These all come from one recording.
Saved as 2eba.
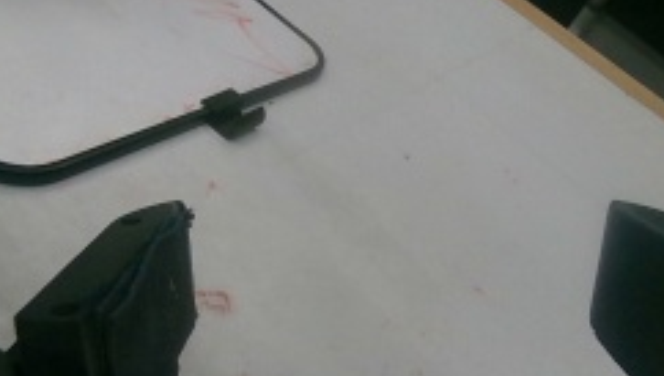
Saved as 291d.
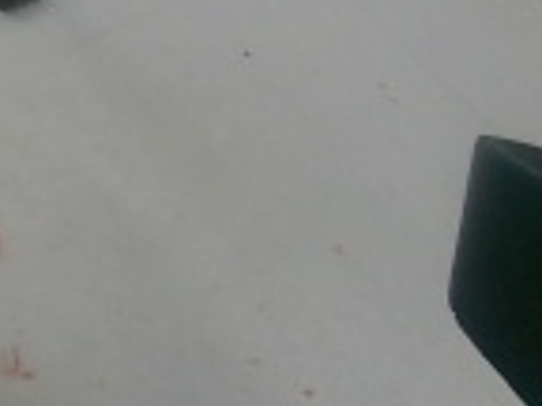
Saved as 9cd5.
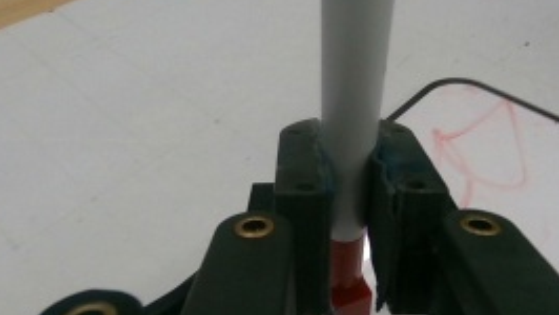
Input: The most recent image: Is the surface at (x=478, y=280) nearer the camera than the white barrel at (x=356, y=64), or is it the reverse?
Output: the surface at (x=478, y=280)
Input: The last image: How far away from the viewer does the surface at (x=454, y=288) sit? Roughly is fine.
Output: 3 in
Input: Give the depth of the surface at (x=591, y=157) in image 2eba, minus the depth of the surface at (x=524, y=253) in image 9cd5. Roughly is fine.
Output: 10 in
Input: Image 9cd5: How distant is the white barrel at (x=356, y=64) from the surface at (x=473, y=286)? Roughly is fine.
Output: 2 in
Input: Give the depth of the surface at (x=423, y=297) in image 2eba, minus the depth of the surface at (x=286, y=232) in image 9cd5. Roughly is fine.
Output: 5 in
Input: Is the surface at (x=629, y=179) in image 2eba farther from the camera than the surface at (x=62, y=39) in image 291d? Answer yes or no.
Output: yes
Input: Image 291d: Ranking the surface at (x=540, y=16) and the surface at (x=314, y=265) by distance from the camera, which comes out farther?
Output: the surface at (x=540, y=16)
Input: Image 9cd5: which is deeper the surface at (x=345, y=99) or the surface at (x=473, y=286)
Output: the surface at (x=345, y=99)
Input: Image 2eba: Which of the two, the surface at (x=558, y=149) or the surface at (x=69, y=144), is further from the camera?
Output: the surface at (x=558, y=149)
